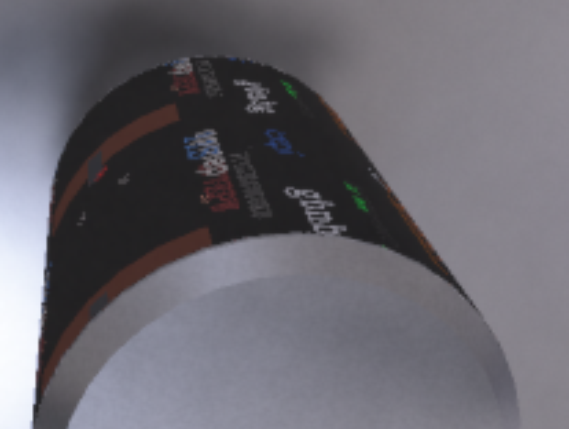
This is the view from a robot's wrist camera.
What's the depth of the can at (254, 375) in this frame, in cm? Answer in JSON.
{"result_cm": 16}
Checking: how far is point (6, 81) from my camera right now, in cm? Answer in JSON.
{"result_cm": 25}
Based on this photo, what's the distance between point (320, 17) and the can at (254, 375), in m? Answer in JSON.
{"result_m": 0.12}
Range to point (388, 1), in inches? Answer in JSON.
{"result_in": 10}
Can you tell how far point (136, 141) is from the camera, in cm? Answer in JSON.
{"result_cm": 21}
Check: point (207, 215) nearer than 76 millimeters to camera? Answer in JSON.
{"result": false}
